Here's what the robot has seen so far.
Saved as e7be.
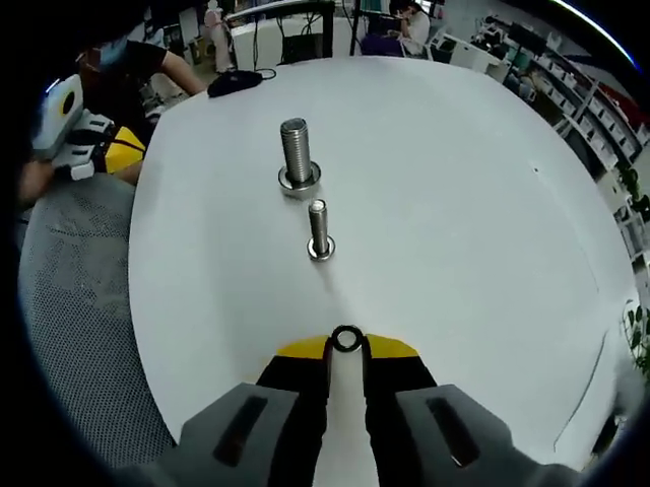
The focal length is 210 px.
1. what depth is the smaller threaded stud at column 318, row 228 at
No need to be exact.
about 116 mm
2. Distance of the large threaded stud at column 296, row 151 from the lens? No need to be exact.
about 139 mm
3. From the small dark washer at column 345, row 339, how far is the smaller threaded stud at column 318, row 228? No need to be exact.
about 71 mm
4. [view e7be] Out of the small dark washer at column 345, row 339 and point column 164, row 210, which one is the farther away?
point column 164, row 210
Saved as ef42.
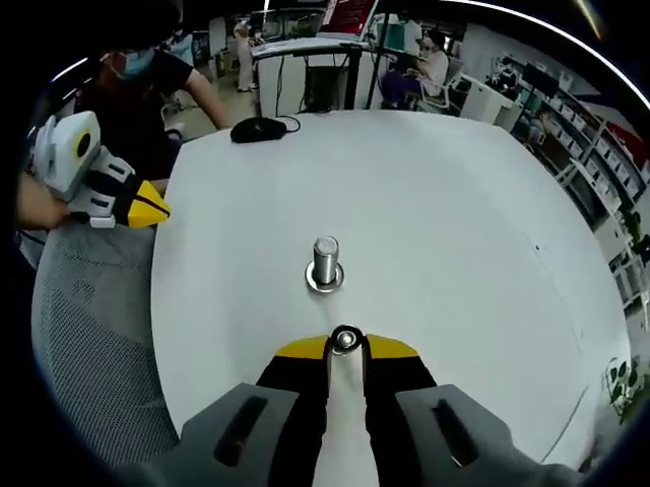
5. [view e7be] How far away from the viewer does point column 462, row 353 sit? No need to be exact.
about 121 mm
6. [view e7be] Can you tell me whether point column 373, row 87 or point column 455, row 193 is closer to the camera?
point column 455, row 193
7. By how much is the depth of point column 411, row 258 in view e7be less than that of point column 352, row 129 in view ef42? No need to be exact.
240 mm
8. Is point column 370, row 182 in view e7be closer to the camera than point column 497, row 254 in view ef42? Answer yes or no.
yes
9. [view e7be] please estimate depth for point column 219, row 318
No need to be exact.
about 130 mm
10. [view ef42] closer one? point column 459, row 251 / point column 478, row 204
point column 459, row 251
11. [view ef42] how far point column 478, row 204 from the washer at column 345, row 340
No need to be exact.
about 318 mm
